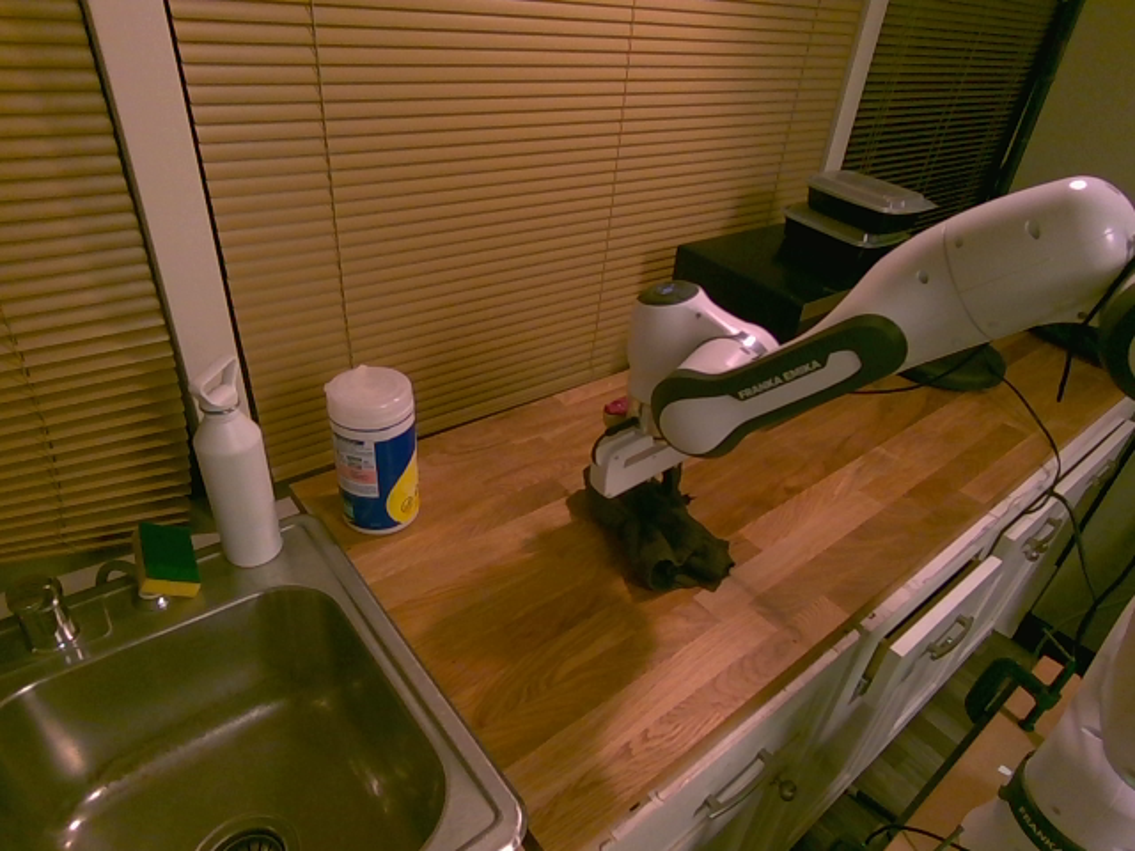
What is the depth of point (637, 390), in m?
0.839
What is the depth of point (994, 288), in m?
0.549
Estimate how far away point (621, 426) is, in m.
0.854
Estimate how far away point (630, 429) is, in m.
0.865
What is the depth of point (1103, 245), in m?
0.504
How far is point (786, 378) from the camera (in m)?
0.637
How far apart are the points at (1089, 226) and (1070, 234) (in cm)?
1.2
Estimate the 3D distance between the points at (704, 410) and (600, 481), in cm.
23.1
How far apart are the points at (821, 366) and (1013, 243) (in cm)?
16.5
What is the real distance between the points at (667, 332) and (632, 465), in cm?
18.8
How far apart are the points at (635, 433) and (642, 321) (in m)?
0.151
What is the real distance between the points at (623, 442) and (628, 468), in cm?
4.2
